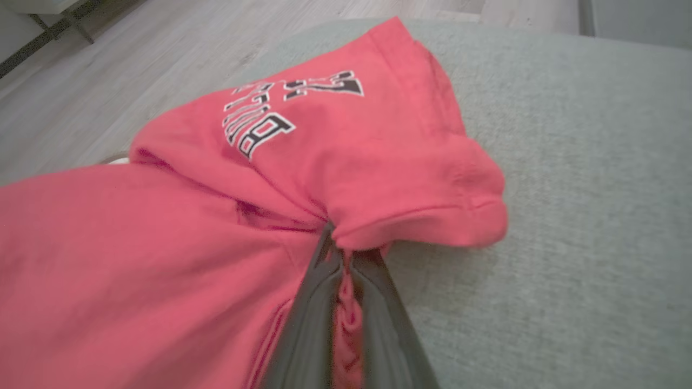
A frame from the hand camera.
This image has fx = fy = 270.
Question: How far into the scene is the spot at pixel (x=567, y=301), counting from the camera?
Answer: About 9 centimetres.

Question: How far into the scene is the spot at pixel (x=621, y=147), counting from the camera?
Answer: About 11 centimetres.

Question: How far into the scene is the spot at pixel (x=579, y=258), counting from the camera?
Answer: About 9 centimetres.

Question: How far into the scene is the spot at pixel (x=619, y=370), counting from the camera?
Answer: About 7 centimetres.

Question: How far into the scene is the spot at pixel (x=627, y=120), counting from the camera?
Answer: About 12 centimetres.

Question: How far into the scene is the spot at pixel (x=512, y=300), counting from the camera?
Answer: About 9 centimetres.

